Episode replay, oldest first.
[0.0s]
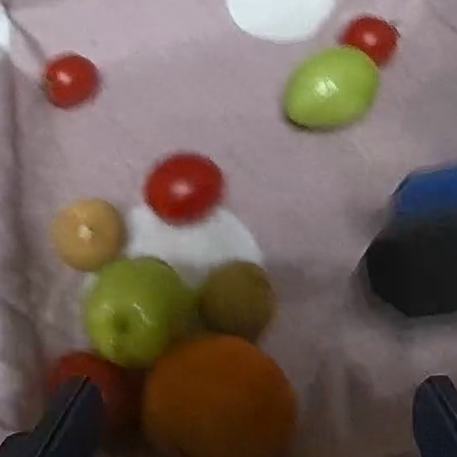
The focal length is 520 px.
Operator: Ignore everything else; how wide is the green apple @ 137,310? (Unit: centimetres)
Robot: 3.4 centimetres.
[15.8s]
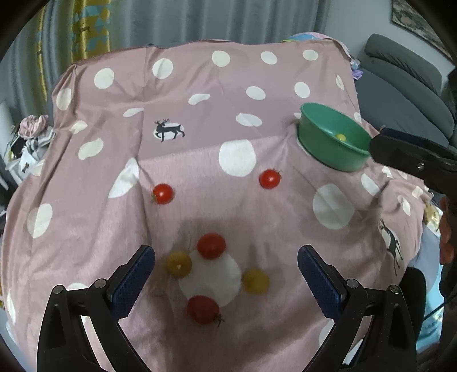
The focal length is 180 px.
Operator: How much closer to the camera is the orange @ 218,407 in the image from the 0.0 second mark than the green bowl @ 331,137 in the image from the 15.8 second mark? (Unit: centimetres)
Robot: 13.9 centimetres.
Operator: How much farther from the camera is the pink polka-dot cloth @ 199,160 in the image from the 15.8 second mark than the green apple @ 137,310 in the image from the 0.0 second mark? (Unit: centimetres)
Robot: 12.7 centimetres.
